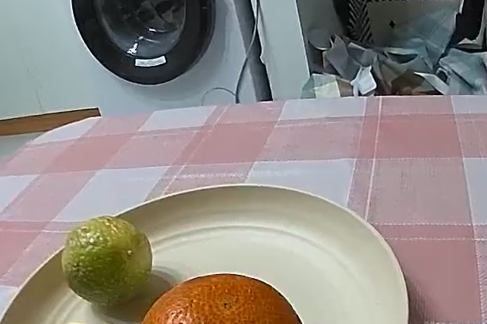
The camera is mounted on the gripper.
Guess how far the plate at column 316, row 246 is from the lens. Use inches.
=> 9.9
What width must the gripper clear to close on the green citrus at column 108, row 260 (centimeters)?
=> 4.7
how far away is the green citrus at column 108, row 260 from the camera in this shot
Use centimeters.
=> 23.6
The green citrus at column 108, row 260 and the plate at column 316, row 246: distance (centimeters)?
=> 10.7
